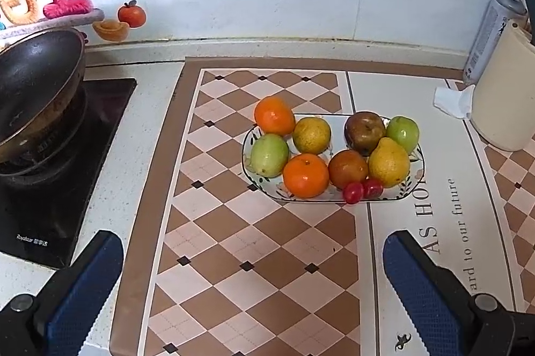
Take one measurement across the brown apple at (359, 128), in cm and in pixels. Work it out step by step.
True size ≈ 5.8 cm
Edge pixels: (347, 118), (378, 143)
Size in pixels = √((378 - 347)² + (143 - 118)²) = 40 px
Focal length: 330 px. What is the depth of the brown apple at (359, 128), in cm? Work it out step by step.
Depth = focal length · true size / size in pixels = 330 · 5.8 / 40 = 47.9 cm
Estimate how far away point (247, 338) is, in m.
0.340
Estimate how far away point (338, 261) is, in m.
0.397
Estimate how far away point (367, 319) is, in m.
0.343
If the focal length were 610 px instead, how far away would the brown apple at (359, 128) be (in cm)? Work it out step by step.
Depth = focal length · true size / size in pixels = 610 · 5.8 / 40 = 88.5 cm
